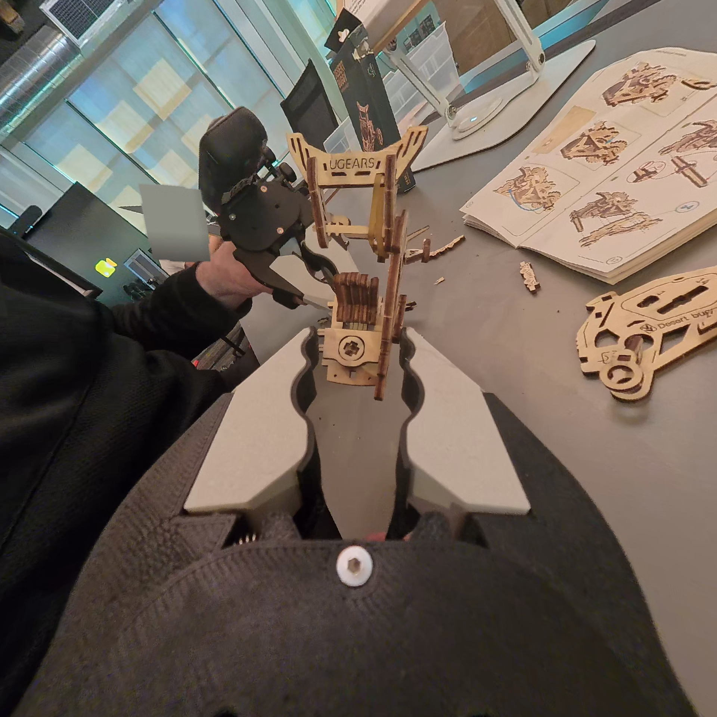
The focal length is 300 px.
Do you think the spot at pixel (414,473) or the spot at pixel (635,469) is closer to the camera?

the spot at pixel (414,473)

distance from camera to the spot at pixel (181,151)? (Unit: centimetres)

423.2 centimeters

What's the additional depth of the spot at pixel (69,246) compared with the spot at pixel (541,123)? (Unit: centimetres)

261.8 centimeters

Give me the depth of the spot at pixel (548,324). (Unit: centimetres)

17.2 centimeters

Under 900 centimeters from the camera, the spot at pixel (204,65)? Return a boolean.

true

